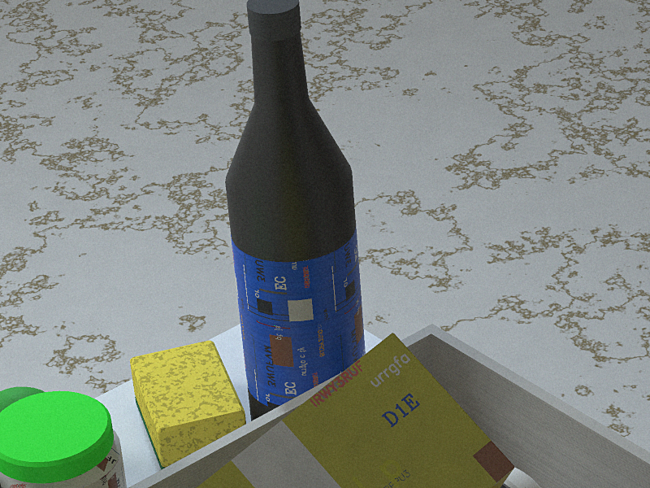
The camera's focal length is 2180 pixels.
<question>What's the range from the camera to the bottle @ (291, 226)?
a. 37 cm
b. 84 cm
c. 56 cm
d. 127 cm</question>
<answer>d</answer>
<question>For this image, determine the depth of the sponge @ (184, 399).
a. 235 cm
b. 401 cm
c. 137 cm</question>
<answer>c</answer>
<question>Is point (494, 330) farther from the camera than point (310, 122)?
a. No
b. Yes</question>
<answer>b</answer>
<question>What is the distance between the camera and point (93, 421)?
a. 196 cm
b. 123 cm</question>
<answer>b</answer>
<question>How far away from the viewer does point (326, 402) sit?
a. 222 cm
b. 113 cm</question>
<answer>b</answer>
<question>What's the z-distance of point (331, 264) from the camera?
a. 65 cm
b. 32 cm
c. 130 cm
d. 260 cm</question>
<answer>c</answer>
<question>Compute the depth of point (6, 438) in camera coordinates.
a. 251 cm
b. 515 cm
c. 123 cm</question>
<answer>c</answer>
